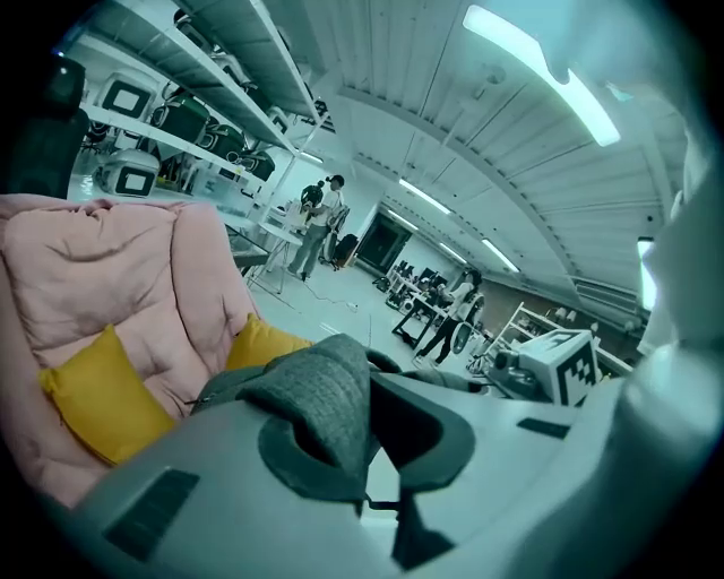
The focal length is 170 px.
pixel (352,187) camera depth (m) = 4.30
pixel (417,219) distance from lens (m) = 4.21
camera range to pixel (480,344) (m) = 3.92
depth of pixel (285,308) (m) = 1.80
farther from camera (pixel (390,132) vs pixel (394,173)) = pixel (394,173)
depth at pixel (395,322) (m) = 3.54
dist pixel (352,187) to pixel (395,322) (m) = 3.73
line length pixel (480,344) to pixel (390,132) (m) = 5.22
